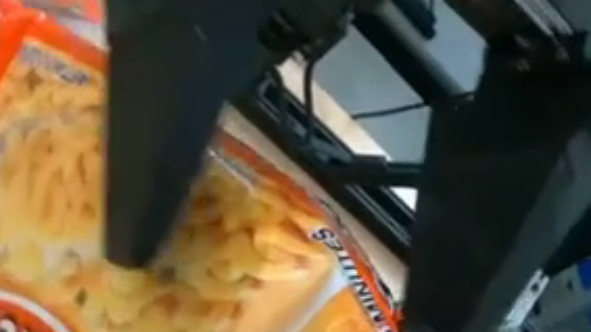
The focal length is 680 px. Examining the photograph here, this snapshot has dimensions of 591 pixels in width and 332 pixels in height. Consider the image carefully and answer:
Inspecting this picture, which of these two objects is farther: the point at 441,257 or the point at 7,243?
the point at 441,257

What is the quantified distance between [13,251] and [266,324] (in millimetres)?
50

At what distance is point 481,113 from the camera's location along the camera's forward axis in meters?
0.152

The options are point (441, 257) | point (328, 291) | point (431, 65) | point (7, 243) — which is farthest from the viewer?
point (431, 65)

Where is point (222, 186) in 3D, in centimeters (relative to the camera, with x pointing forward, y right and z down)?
(9.9, -1.0, 0.3)

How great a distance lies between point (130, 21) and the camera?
0.101 metres

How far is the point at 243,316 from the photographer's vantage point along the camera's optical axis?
0.087 meters

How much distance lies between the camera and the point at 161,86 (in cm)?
9.8

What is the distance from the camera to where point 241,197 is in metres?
0.097

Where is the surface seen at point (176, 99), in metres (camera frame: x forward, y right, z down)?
(0.097, -0.017, -0.009)

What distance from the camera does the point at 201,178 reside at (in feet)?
0.329

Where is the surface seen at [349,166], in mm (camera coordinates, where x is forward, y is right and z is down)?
(681, 55, 1)

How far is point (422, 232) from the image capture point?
5.65 inches

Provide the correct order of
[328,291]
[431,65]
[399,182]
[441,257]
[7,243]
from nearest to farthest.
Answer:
[328,291] → [7,243] → [441,257] → [399,182] → [431,65]

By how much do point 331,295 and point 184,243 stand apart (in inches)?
0.91

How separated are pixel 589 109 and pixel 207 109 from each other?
0.079 meters

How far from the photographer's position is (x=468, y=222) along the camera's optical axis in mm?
137

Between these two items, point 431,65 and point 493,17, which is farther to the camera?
point 431,65

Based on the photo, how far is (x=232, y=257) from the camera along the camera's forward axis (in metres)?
0.092

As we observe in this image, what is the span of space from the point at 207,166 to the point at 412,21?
96.4cm

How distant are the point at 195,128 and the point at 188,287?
0.075 feet
